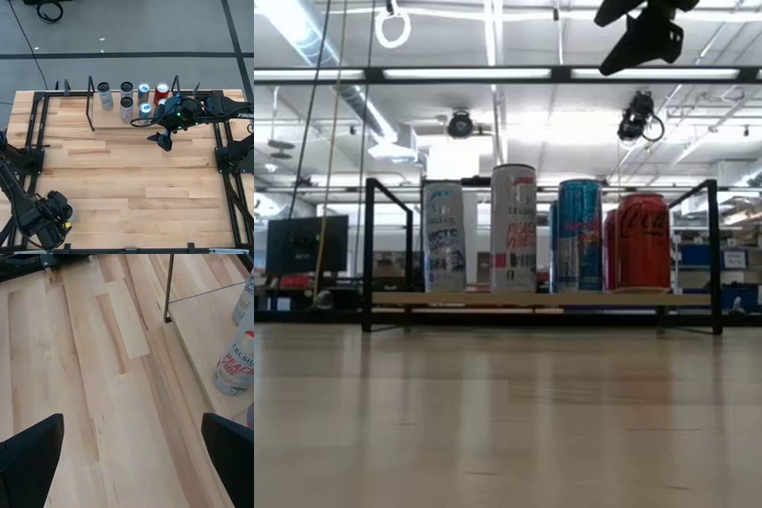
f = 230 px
- Work out how far pixel column 155, row 427 is from pixel column 186, row 409. Measure in metres. Number only.
= 0.059
- Estimate the distance that separates pixel column 211, row 442 and pixel column 188, row 375. Measure in metres. Number only.
= 0.319
- Not the pixel distance, the real one: how far is pixel column 239, row 414 from pixel column 7, row 319, in metres? Number only.
= 0.489
- Depth check: which is nearer the camera, pixel column 45, row 269 or pixel column 155, row 427?
= pixel column 155, row 427
- From where this photo was taken, how far away is pixel column 239, row 414, in metres? Number only.
= 0.307
